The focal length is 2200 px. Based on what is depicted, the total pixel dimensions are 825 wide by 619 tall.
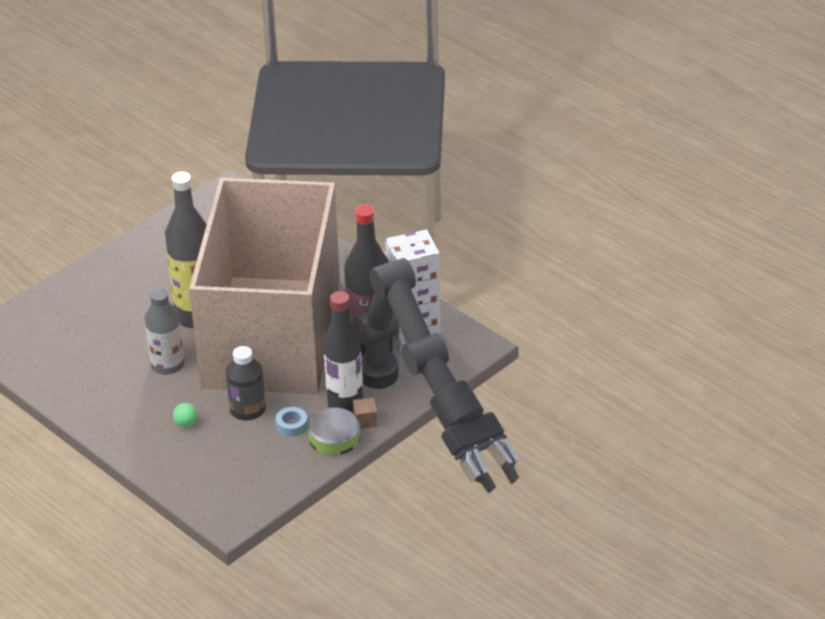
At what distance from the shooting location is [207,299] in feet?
11.752

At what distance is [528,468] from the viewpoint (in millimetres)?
4800

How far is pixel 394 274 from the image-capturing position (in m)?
3.485

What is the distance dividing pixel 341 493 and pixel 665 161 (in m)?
1.430

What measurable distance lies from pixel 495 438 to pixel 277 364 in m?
0.451

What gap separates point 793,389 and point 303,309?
1.755 metres

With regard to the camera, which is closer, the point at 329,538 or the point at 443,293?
the point at 329,538

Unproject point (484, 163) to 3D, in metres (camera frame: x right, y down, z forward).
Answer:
(0.185, -0.375, 5.649)

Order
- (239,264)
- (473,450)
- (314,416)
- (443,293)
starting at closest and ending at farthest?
(473,450), (314,416), (239,264), (443,293)

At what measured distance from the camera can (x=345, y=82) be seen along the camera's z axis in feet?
16.838

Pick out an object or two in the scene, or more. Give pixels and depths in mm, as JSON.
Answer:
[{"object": "bottle", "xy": [183, 246], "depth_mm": 3713}]

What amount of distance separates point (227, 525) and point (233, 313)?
35.9cm

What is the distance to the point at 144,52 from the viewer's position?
6071 millimetres

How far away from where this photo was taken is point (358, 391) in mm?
3638

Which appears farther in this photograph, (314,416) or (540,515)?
(540,515)

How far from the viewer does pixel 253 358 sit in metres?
3.608

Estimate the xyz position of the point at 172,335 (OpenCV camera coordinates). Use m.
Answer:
(-0.404, 0.044, 3.692)

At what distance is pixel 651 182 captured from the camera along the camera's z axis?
5573 mm
